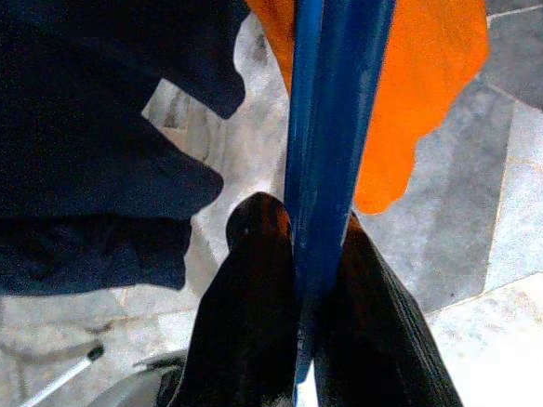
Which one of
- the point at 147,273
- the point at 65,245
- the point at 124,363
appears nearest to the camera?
the point at 65,245

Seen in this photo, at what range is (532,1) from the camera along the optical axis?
628 millimetres

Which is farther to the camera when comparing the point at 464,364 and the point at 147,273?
the point at 464,364

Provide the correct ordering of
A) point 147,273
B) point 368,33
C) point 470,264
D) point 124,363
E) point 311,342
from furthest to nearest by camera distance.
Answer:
1. point 124,363
2. point 470,264
3. point 147,273
4. point 311,342
5. point 368,33

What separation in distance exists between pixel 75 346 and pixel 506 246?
3.183ft

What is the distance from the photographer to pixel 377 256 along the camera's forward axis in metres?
0.07

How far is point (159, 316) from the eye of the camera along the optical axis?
852 millimetres

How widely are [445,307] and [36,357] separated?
38.76 inches

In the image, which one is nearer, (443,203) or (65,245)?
(65,245)

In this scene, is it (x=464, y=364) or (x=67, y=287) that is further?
(x=464, y=364)

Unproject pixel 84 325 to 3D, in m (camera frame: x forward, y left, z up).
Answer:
(0.914, 0.461, -0.301)

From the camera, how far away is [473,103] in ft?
2.14

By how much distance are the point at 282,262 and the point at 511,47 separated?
2.461 ft

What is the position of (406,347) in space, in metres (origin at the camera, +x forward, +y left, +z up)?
(0.058, -0.021, -0.022)

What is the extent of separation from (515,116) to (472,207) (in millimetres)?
168

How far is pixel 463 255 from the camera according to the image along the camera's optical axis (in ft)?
2.17

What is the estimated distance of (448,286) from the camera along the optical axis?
2.190 ft

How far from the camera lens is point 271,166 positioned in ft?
2.49

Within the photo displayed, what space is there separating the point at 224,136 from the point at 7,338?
2.676ft

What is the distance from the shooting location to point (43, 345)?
3.125 feet

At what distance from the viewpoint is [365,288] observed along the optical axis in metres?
0.06

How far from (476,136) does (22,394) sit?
4.031ft

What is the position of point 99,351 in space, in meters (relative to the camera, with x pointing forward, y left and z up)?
(0.904, 0.419, -0.360)
